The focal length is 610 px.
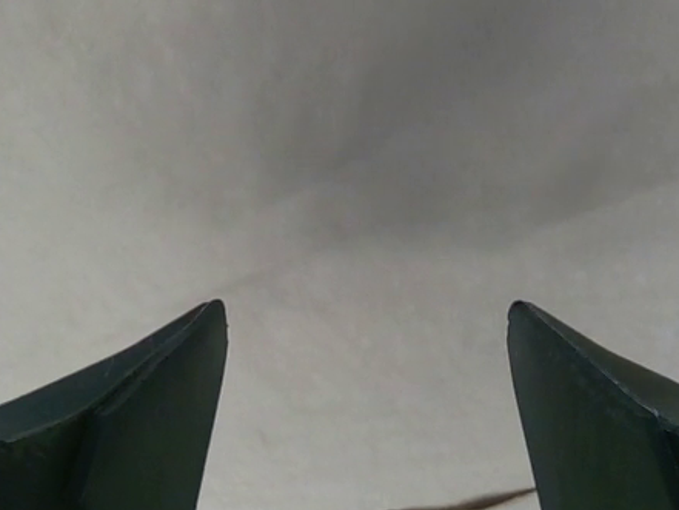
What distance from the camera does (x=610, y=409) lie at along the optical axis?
0.282ft

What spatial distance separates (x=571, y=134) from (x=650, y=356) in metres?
0.090

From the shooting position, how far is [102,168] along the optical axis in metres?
0.169

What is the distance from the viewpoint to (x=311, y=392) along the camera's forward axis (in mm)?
223

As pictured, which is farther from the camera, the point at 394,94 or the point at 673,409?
the point at 394,94

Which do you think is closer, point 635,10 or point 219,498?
point 635,10

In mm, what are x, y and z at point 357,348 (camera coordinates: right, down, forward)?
(6, 32, 205)

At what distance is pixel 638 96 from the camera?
0.138 meters

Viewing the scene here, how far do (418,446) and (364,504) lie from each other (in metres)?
0.054

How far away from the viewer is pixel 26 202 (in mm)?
179

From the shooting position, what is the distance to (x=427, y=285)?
0.183 m

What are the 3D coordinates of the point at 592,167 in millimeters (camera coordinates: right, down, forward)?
(65, -22, 151)

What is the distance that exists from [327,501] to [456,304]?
134 millimetres

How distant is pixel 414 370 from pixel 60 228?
0.122 metres

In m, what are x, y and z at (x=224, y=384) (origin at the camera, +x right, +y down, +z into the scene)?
(-0.042, 0.047, 0.225)

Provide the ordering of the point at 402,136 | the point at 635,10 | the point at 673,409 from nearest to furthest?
the point at 673,409
the point at 635,10
the point at 402,136

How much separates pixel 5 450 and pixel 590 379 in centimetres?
8.0

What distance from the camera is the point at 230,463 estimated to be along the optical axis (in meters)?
0.260

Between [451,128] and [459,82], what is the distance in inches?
0.48

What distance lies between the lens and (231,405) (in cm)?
23.3

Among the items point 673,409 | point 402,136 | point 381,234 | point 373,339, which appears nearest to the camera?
point 673,409

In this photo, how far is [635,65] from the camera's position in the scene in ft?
0.438

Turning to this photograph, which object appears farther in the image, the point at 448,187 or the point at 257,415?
the point at 257,415
